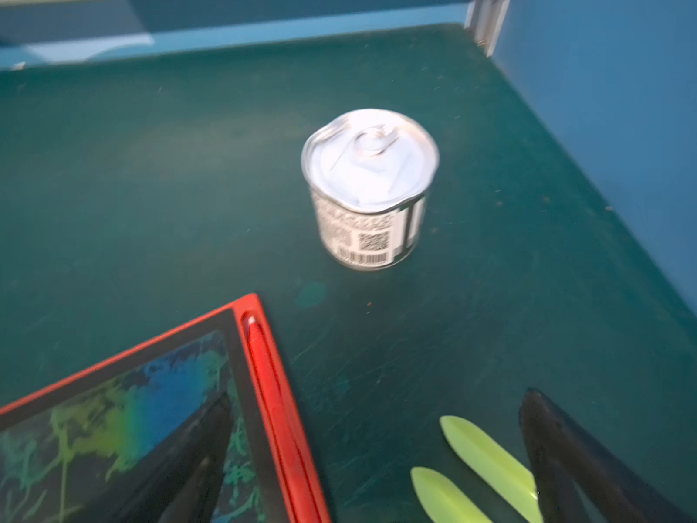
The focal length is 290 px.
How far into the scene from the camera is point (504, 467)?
0.15 m

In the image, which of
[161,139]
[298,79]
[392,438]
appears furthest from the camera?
[298,79]

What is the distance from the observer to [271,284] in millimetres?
202

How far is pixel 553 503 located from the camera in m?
0.08

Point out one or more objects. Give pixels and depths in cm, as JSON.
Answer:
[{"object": "writing tablet", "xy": [100, 421], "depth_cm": 16.7}, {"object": "tin can", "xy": [369, 190], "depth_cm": 16.2}, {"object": "stylus", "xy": [272, 393], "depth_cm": 16.9}]

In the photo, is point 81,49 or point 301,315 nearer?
point 301,315

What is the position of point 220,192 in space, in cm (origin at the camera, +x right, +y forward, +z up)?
(-10.3, 24.3, 5.3)

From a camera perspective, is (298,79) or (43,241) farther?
(298,79)

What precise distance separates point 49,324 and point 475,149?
0.34 metres

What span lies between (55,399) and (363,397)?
16.5cm

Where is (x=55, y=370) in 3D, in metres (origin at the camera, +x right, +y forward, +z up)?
(-0.163, 0.180, -0.056)

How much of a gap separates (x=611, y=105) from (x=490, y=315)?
0.19 metres

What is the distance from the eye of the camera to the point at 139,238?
223 millimetres

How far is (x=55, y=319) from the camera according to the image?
19.5 centimetres

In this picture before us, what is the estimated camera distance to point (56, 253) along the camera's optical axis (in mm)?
218

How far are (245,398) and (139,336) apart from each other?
0.253 ft

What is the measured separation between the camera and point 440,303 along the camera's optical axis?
19.2 centimetres

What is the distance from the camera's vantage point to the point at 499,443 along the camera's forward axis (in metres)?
0.15
